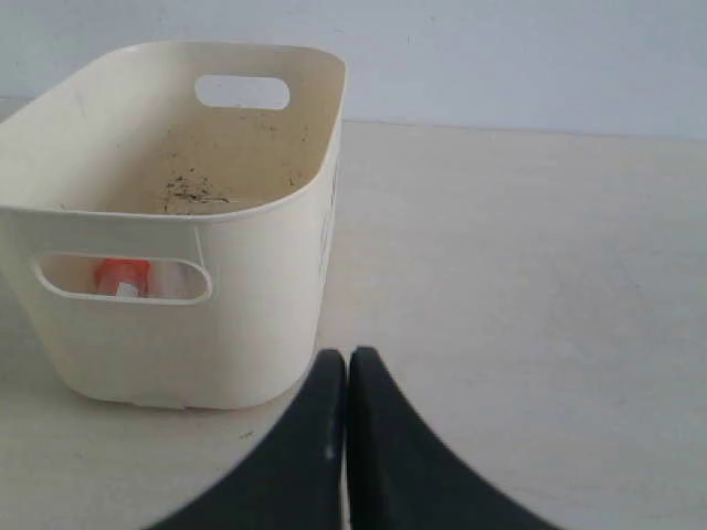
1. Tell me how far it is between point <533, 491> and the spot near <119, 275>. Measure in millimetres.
Roughly 301 mm
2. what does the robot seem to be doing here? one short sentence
it may be about to reach for something in or near the bin, but the photo doesn't make the task clear.
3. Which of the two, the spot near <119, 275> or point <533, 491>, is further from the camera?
The spot near <119, 275>
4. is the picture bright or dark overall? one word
bright
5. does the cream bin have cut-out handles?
yes, oval slots in its sides
